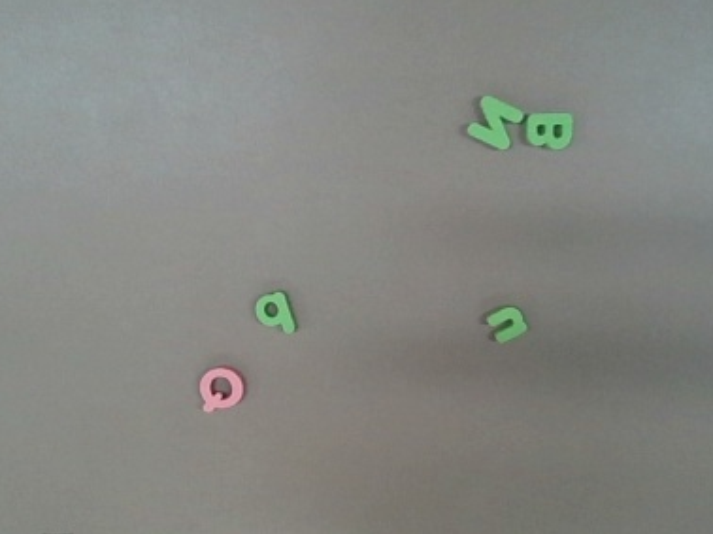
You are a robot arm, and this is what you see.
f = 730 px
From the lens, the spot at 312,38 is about 520 millimetres away.
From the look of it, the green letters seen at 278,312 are 551 millimetres from the camera.
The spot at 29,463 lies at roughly 572 millimetres from the camera.
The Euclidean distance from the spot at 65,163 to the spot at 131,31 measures 106 millimetres.
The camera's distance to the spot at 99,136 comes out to 530 millimetres.
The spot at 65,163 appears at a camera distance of 533 millimetres.
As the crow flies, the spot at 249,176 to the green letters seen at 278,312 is 103 millimetres.
